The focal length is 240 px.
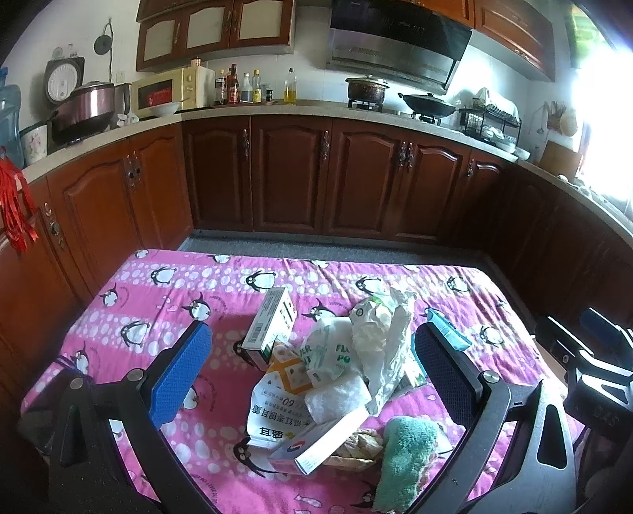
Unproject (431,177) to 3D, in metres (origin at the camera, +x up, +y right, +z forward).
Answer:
(0.454, 0.655, 1.193)

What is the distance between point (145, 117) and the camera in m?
1.008

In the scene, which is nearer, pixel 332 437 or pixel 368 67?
pixel 332 437

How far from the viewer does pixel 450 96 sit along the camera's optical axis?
1.323 meters

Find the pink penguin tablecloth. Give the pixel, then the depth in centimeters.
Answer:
[166,301], 34.6 centimeters

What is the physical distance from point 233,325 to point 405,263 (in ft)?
4.065

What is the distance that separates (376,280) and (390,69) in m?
1.606

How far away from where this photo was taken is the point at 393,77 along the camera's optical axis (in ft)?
4.234

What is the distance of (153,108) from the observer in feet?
3.085

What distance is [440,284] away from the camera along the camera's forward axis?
0.434 metres

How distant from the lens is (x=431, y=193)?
1.250 m

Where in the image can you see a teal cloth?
(408, 459)

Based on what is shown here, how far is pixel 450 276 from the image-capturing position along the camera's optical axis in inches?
17.86

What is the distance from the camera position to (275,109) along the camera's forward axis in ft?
3.290

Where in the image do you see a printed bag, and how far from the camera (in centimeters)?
(277, 399), 22.0 centimeters

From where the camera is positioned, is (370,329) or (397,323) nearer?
(397,323)

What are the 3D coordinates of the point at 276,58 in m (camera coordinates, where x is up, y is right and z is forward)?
(1.367, -0.256, 1.232)

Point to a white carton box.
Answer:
(269, 324)

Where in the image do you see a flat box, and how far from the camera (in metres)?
(321, 443), 0.158 metres

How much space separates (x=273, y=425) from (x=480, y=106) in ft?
6.753

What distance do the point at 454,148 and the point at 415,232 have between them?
0.571m
